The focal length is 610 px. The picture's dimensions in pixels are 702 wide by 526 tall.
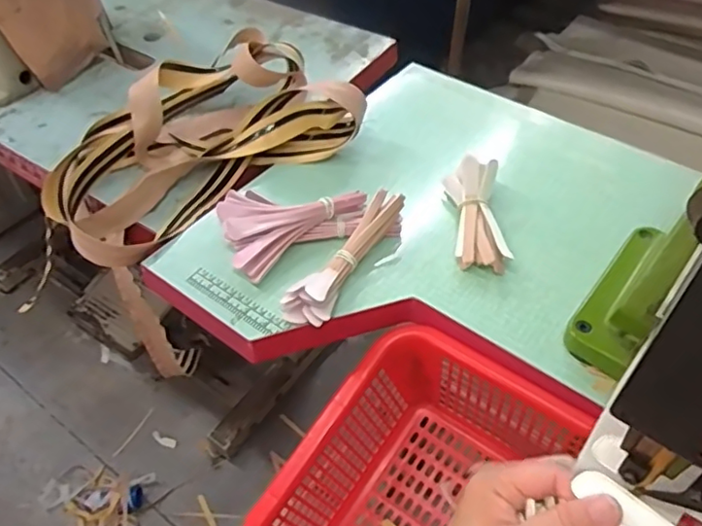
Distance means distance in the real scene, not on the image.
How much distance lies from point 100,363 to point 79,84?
2.301 ft

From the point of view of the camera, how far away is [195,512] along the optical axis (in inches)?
45.44

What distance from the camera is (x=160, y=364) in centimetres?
88.1

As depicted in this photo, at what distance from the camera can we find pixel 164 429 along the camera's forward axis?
4.089 ft

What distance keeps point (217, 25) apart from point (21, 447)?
0.907 metres

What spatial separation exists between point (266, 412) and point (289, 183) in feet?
2.206

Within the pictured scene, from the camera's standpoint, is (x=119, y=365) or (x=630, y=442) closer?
(x=630, y=442)

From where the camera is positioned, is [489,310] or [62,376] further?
[62,376]

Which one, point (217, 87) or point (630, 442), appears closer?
point (630, 442)

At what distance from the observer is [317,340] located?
577 millimetres

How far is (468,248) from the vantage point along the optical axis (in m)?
0.611

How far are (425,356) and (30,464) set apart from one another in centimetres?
96.6

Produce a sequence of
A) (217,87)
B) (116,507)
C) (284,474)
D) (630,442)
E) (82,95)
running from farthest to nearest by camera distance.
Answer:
(116,507)
(82,95)
(217,87)
(284,474)
(630,442)

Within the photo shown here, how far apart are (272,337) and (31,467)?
2.943 feet

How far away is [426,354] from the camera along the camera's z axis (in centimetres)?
60.6

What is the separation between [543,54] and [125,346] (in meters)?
1.374

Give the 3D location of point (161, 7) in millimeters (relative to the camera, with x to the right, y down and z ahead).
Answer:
(-312, -421, 994)

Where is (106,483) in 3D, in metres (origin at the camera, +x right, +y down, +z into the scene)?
(-0.466, 0.419, 1.151)

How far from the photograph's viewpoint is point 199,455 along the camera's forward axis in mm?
1220

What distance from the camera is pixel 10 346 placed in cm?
135.3

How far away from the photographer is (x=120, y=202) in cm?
67.0

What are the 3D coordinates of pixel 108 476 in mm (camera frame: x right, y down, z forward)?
(-466, 410, 1161)

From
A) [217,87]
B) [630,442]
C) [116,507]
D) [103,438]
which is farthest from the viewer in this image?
[103,438]
